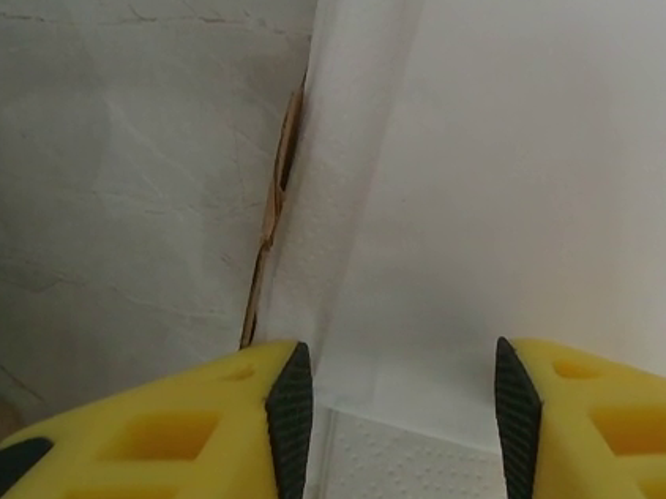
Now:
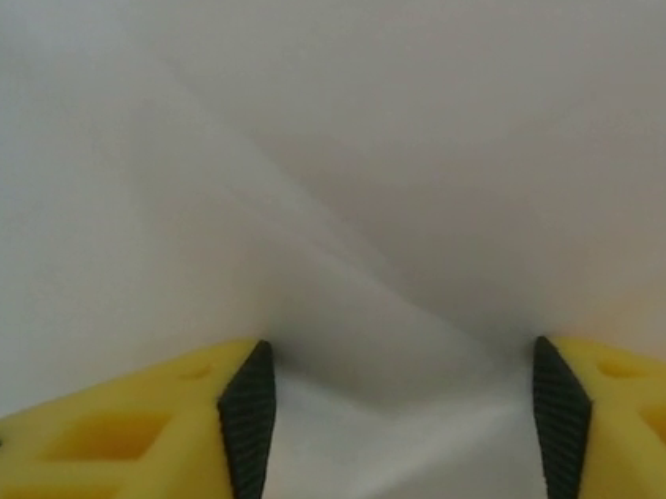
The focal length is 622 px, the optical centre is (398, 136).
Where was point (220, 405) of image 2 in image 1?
on the gripper
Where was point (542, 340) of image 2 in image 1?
on the gripper
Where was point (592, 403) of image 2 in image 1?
on the gripper
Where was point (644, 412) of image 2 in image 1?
on the gripper
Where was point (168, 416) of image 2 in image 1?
on the gripper
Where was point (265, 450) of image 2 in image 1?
on the gripper
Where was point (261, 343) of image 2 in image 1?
on the gripper
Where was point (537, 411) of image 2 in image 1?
on the gripper
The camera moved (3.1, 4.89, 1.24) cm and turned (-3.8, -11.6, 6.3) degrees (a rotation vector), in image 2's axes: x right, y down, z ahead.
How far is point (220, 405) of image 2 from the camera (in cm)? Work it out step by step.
Same point in image 1: it moves with the camera, so can't triangulate
Estimated depth ≈ 6.9 cm
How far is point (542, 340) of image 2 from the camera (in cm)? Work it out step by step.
Same point in image 1: it moves with the camera, so can't triangulate
Estimated depth ≈ 8.8 cm
